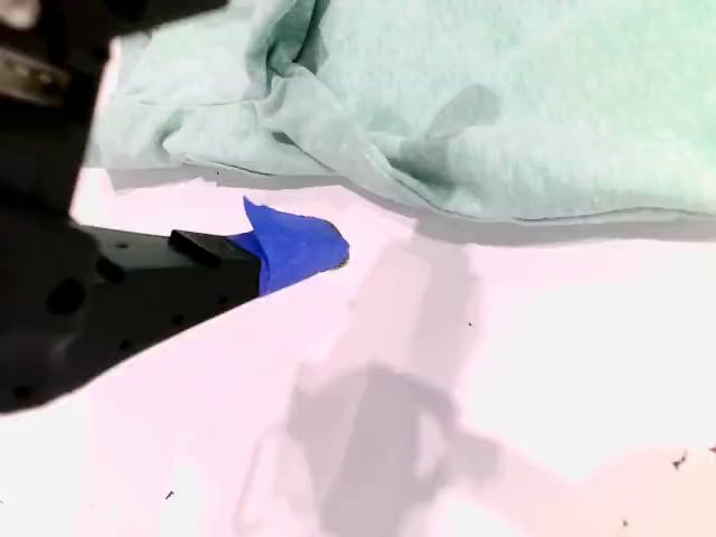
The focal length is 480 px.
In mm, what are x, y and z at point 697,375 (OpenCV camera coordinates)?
(71, 29, 111)

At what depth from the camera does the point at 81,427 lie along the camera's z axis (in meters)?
0.220

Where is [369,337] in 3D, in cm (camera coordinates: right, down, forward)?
(-0.4, 2.9, 15.9)

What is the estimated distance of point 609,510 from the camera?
11.1 cm

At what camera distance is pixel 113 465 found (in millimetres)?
200

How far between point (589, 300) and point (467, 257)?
0.038m

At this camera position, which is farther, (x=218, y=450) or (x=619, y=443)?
(x=218, y=450)

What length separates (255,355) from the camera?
18.1cm

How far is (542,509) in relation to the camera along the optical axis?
0.389 feet

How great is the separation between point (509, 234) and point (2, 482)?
0.271 meters

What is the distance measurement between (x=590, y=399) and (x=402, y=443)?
0.178ft

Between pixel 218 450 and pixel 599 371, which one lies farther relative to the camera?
pixel 218 450

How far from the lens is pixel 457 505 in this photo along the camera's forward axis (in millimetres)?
129

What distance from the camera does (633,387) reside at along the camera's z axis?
0.116 meters

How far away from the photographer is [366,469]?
144mm

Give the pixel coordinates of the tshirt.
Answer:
(503,101)

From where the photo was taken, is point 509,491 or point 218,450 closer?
point 509,491

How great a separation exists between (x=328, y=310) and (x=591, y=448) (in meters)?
0.093
